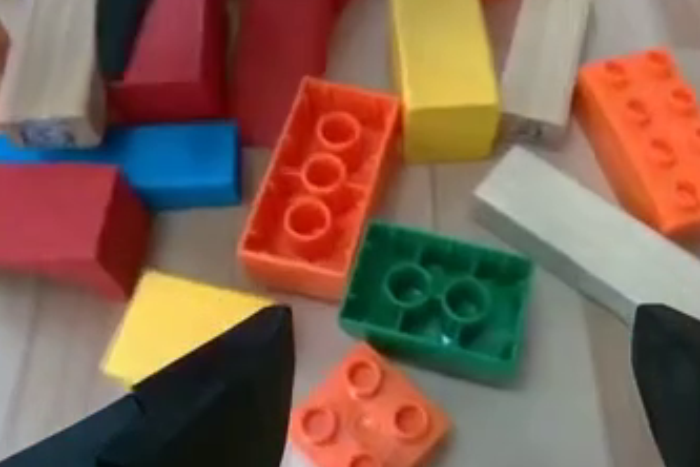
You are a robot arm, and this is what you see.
To withdraw sideways from the small red block seen at (49, 221), should the gripper move to the left or to the right?
[a] right [b] left
=> a
Which way along the image's horizontal axis does the green block seen at (438, 291) need to go to meet the long blue plastic brick seen at (175, 160)? Select left or right.
[a] right [b] left
=> b
Would a 0.035 metres forward shift leave the gripper's fingertips short of the small red block seen at (49, 221)?
[a] No [b] Yes
=> b
Moving the green block seen at (438, 291) toward the long blue plastic brick seen at (175, 160): up or down, as seen in the picture?
[a] down [b] up
=> b
